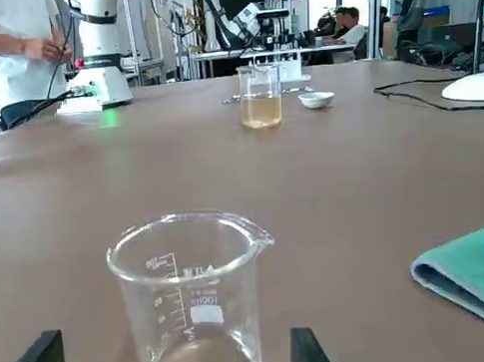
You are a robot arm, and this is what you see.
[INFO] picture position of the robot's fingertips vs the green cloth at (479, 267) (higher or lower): lower
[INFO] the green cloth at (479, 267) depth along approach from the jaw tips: 5.9 cm
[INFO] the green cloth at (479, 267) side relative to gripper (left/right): right
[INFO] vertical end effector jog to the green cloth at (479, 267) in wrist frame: 0.8 cm up
